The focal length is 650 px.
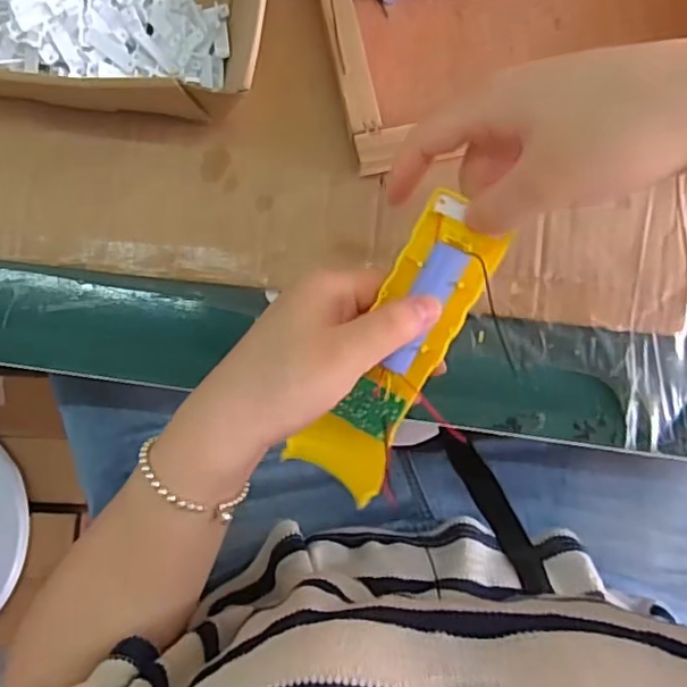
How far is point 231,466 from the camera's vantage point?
307mm

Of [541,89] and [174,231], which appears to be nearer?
[541,89]

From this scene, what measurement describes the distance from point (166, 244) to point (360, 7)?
0.653 ft

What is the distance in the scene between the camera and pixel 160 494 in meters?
0.30

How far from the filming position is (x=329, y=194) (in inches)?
15.92

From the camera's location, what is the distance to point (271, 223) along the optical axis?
0.41 metres

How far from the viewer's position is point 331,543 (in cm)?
45.0

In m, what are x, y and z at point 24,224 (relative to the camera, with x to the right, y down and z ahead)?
(-0.216, -0.081, 0.409)

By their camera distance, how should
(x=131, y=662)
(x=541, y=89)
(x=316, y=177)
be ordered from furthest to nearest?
1. (x=316, y=177)
2. (x=131, y=662)
3. (x=541, y=89)

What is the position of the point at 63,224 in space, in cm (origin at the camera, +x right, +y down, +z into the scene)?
(-18.8, -8.0, 40.9)

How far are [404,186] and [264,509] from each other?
294mm

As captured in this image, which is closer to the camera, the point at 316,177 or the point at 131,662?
the point at 131,662

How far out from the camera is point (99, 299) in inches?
16.14

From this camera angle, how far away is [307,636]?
0.29 metres

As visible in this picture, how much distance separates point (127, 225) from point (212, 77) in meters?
0.11

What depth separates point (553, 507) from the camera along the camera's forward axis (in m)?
0.53

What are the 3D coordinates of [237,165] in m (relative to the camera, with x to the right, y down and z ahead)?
(-0.069, -0.116, 0.406)

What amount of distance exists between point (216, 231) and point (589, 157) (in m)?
0.23

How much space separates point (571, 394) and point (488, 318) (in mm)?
68

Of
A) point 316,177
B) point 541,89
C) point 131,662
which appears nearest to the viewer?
point 541,89

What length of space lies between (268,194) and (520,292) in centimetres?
16.6

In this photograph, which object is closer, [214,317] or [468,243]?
[468,243]

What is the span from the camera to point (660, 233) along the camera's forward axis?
41.9 centimetres
